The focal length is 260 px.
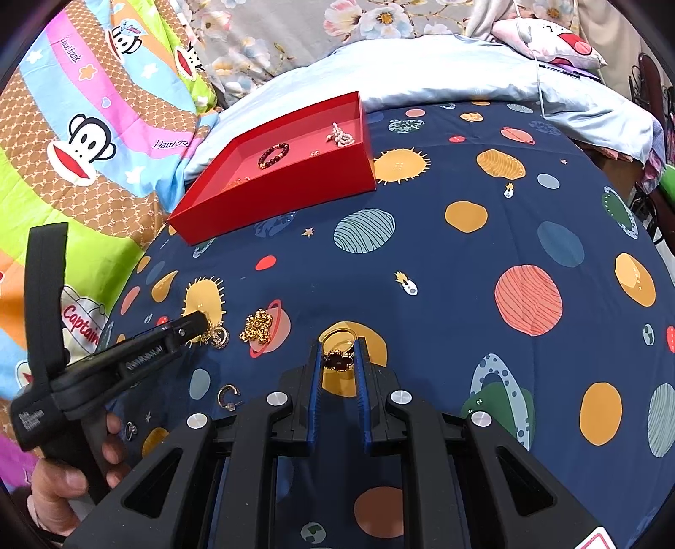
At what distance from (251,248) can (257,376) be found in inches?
5.06

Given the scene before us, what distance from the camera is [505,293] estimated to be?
5.23 inches

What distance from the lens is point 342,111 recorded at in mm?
359

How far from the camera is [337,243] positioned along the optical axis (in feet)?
0.67

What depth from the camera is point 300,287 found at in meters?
0.19

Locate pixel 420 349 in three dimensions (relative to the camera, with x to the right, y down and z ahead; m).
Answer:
(0.044, 0.036, 0.134)

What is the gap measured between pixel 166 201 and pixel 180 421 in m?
0.46

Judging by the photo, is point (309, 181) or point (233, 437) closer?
point (233, 437)

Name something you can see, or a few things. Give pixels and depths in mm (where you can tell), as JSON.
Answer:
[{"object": "pale blue pillow", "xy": [464, 71]}, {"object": "small ring", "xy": [130, 430]}, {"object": "hoop earring", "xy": [228, 396]}, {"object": "dark red stone", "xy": [337, 360], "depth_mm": 129}]

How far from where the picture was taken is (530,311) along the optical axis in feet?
0.40

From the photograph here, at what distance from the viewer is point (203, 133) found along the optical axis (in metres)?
0.58

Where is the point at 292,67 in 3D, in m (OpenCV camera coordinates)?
(-0.212, -0.976, 0.863)

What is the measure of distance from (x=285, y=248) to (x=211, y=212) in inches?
4.13

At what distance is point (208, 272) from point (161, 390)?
0.13 meters

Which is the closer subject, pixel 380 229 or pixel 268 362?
pixel 268 362

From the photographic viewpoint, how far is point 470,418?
0.07 meters

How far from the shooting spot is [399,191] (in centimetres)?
21.7
